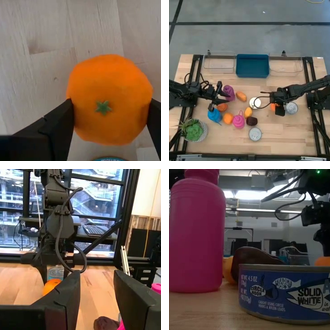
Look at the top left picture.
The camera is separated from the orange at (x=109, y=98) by 9.2 cm.
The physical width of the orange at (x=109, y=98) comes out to 5.7 cm.
